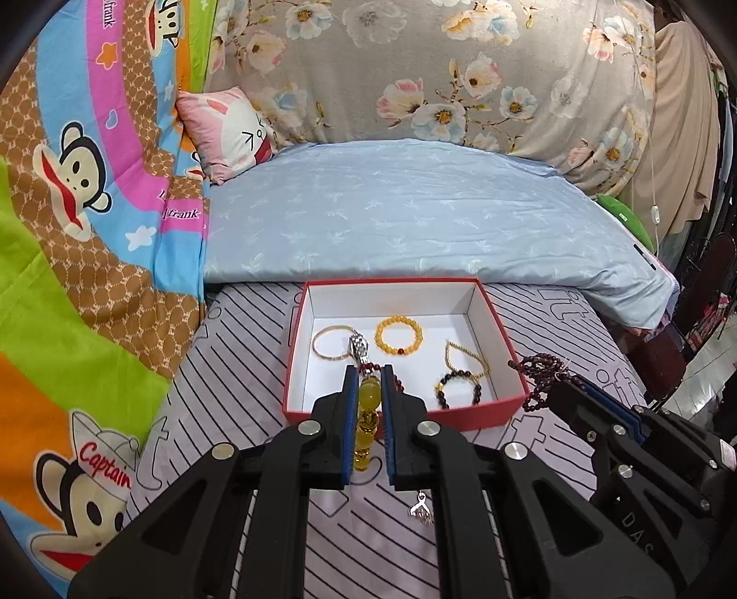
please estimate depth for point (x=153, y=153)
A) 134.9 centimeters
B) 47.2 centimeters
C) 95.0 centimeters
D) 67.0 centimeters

B) 47.2 centimeters

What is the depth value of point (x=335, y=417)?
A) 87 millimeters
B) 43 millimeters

A) 87 millimeters

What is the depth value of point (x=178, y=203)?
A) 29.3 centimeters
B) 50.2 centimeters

B) 50.2 centimeters

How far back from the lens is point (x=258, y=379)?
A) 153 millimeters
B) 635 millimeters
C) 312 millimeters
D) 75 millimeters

C) 312 millimeters

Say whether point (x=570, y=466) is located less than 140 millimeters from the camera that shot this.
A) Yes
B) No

B) No

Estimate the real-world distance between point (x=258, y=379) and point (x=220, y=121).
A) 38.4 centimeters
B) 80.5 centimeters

B) 80.5 centimeters

